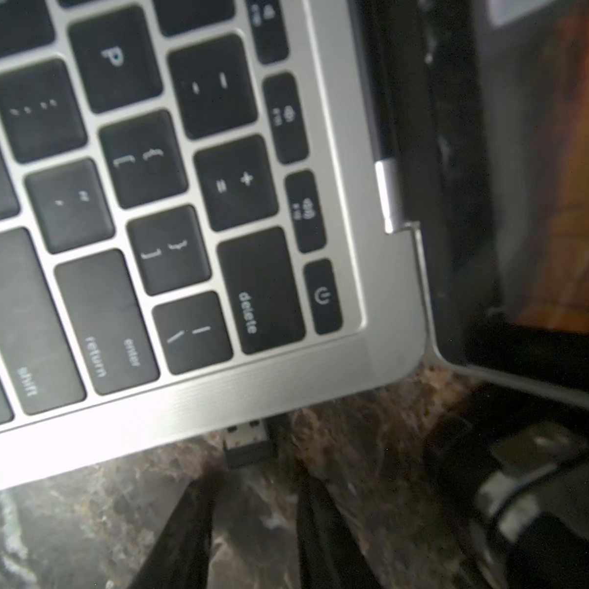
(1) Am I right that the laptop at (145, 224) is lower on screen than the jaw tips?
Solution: no
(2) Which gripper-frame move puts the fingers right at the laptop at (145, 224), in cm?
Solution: left 2.5 centimeters / up 6.9 centimeters / forward 1.3 centimeters
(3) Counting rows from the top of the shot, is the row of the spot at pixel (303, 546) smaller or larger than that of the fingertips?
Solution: larger
